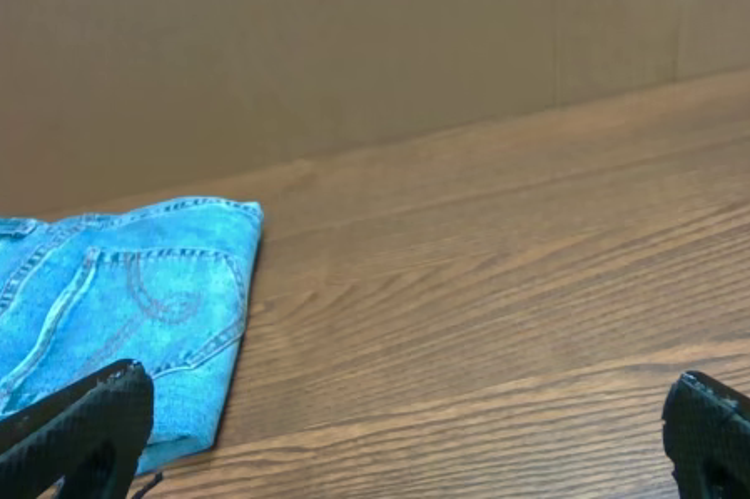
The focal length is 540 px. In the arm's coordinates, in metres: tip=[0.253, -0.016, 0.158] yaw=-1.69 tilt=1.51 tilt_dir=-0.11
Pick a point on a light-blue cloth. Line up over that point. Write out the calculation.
Light-blue cloth: pixel (45, 299)
Spot straight below the gripper: below the image
Error right in the image ≈ -0.274 m
Error up in the image ≈ 0.219 m
Image right, in the arm's axes = (cos(yaw), sin(yaw)) = (cos(-1.69), sin(-1.69)) = (-0.119, -0.993)
Image up, in the arm's axes = (-sin(yaw), cos(yaw)) = (0.993, -0.119)
Move = error right * image right + error up * image up = -0.274 * (-0.119, -0.993) + 0.219 * (0.993, -0.119) = (0.250, 0.246) m
Target = tip + move = (0.253, -0.016) + (0.250, 0.246) = (0.503, 0.230) m
Length of the move = sqrt(0.250^2 + 0.246^2) = 0.351 m
Already lined up (within 0.02 m)? 0.351 >= 0.02, so no
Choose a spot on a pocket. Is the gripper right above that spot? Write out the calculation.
Pocket: pixel (149, 307)
Spot straight below the gripper: below the image
Error right in the image ≈ -0.196 m
Error up in the image ≈ 0.208 m
Image right, in the arm's axes = (cos(yaw), sin(yaw)) = (cos(-1.69), sin(-1.69)) = (-0.119, -0.993)
Image up, in the arm's axes = (-sin(yaw), cos(yaw)) = (0.993, -0.119)
Move = error right * image right + error up * image up = -0.196 * (-0.119, -0.993) + 0.208 * (0.993, -0.119) = (0.230, 0.170) m
Target = tip + move = (0.253, -0.016) + (0.230, 0.170) = (0.483, 0.154) m
Length of the move = sqrt(0.230^2 + 0.170^2) = 0.286 m
Lined up (within 0.02 m)? 0.286 >= 0.02, so no
